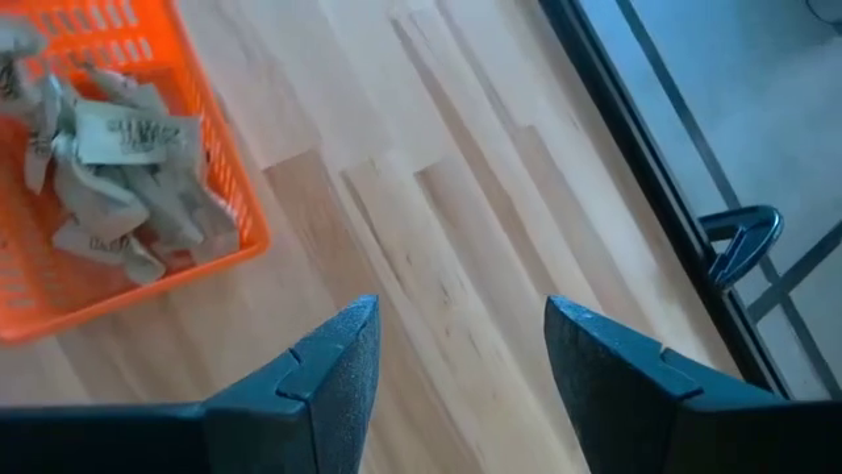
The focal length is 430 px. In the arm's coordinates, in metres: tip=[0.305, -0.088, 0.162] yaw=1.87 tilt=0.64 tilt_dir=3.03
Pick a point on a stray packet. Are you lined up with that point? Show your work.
Stray packet: at (126, 136)
Spot straight below the gripper: (366, 325)
Gap right in the picture ≈ -0.134 m
Gap up in the picture ≈ 0.093 m
Picture right, in the arm's axes = (cos(yaw), sin(yaw)) = (cos(1.87), sin(1.87)) = (-0.295, 0.956)
Picture up, in the arm's axes = (-sin(yaw), cos(yaw)) = (-0.956, -0.295)
Move = gap right * picture right + gap up * picture up = -0.134 * (-0.295, 0.956) + 0.093 * (-0.956, -0.295) = (-0.049, -0.156) m
Goal = tip + move = (0.305, -0.088) + (-0.049, -0.156) = (0.256, -0.244) m
Length of the move = sqrt((-0.049)^2 + (-0.156)^2) = 0.164 m
Lined up (within 0.02 m)? 0.164 >= 0.02, so no
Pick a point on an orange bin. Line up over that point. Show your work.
Orange bin: at (124, 34)
Spot straight below the gripper: (366, 325)
Gap right in the picture ≈ -0.144 m
Gap up in the picture ≈ 0.152 m
Picture right, in the arm's axes = (cos(yaw), sin(yaw)) = (cos(1.87), sin(1.87)) = (-0.295, 0.956)
Picture up, in the arm's axes = (-sin(yaw), cos(yaw)) = (-0.956, -0.295)
Move = gap right * picture right + gap up * picture up = -0.144 * (-0.295, 0.956) + 0.152 * (-0.956, -0.295) = (-0.103, -0.183) m
Goal = tip + move = (0.305, -0.088) + (-0.103, -0.183) = (0.202, -0.271) m
Length of the move = sqrt((-0.103)^2 + (-0.183)^2) = 0.210 m
Lined up before the move (within 0.02 m)? 0.210 >= 0.02, so no
